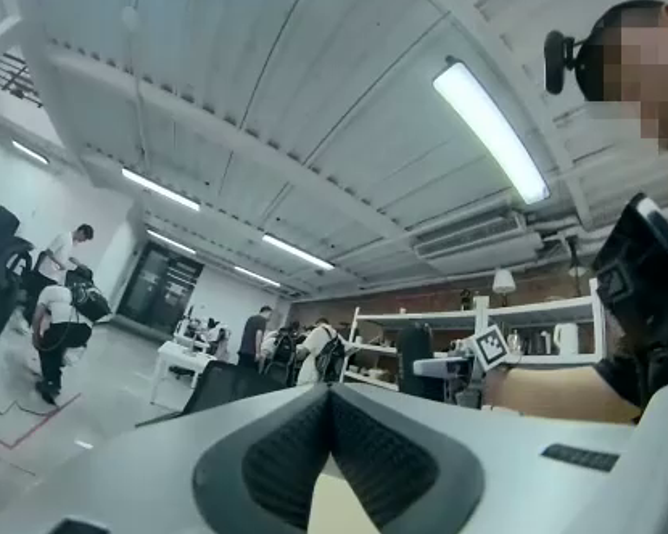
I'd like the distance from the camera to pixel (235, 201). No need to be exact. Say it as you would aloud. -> Three hundred thirty-eight centimetres.
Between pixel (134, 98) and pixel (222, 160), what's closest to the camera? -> Pixel (134, 98).
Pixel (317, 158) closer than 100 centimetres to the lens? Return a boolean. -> False
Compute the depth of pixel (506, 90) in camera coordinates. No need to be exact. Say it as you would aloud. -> One hundred eighteen centimetres.
